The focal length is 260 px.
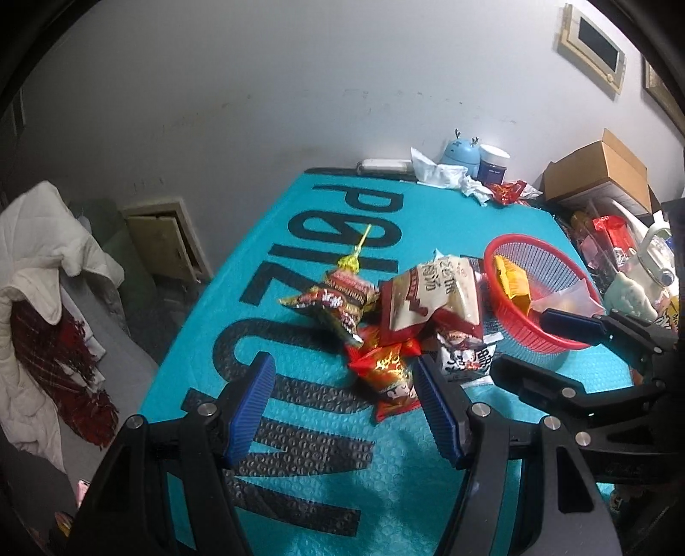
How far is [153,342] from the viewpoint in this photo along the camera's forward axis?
3.026ft

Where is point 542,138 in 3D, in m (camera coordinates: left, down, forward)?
(-0.492, -0.368, 0.417)

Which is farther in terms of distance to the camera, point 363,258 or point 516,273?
point 363,258

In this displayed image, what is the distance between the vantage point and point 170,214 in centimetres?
73.8

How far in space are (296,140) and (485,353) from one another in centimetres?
58.9

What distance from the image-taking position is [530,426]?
6.3 centimetres

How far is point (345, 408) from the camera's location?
0.683 ft

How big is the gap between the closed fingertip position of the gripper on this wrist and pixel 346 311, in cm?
9.0

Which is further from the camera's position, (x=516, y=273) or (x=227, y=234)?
(x=227, y=234)

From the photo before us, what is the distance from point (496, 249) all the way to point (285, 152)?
1.736 ft

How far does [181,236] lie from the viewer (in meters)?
0.798

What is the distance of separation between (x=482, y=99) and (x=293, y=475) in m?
0.706

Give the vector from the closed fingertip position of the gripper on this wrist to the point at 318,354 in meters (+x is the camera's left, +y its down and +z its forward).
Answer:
(0.021, 0.027, 0.114)

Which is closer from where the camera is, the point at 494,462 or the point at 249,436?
the point at 494,462

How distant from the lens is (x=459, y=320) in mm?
189

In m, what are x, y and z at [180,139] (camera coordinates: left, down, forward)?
(0.459, -0.428, 0.556)

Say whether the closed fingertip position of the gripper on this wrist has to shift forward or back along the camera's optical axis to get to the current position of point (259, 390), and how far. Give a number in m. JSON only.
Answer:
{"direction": "back", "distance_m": 0.036}

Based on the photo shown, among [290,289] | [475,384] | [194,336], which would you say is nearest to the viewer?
[475,384]

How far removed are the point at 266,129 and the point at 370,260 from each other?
1.511 ft

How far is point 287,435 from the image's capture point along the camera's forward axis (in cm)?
18.9

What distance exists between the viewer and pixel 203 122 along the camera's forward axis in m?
0.522

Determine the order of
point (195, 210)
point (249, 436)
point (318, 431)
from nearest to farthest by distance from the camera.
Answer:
point (249, 436) < point (318, 431) < point (195, 210)

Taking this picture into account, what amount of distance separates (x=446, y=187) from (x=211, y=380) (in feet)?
1.717

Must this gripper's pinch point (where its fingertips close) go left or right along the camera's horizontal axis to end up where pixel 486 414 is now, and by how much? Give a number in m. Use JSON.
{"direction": "right", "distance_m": 0.048}

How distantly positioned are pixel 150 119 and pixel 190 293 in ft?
2.478

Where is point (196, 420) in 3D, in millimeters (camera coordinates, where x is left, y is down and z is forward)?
(46, 41, 67)

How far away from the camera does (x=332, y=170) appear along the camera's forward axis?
1.838ft
